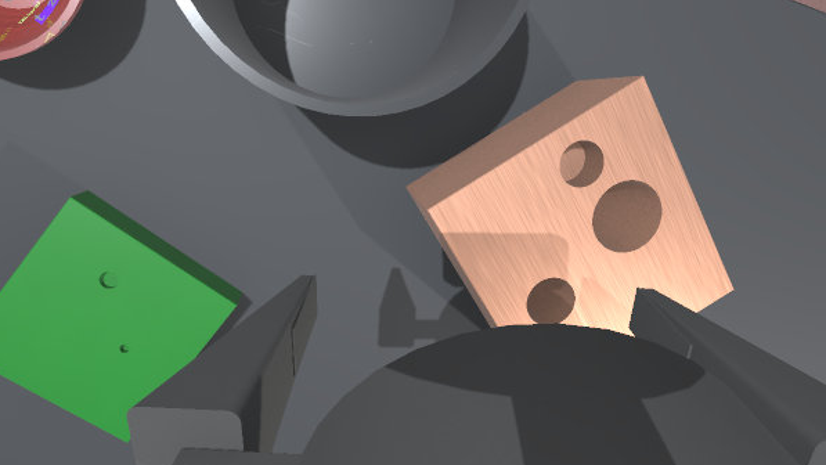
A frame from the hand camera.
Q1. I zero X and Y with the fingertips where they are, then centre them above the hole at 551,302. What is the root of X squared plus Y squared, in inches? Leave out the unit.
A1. 3

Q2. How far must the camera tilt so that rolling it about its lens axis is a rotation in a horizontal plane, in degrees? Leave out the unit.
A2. 18

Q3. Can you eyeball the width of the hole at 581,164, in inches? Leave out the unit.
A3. 1

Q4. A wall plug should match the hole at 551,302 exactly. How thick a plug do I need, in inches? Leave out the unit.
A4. 1

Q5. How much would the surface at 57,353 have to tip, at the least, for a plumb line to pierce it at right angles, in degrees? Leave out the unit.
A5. 0

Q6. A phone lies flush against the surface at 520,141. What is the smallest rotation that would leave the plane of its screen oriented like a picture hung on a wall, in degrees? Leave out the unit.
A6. 0

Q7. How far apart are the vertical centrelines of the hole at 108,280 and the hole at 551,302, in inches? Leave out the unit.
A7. 10

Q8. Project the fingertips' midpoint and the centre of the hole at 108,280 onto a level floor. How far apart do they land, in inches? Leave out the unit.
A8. 7

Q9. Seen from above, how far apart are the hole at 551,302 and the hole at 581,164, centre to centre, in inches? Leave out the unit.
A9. 3

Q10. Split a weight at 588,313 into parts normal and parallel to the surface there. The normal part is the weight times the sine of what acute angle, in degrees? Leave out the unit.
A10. 90

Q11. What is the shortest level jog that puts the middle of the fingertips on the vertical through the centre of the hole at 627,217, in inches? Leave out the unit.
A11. 4

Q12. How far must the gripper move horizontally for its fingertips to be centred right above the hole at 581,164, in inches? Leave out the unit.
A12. 4

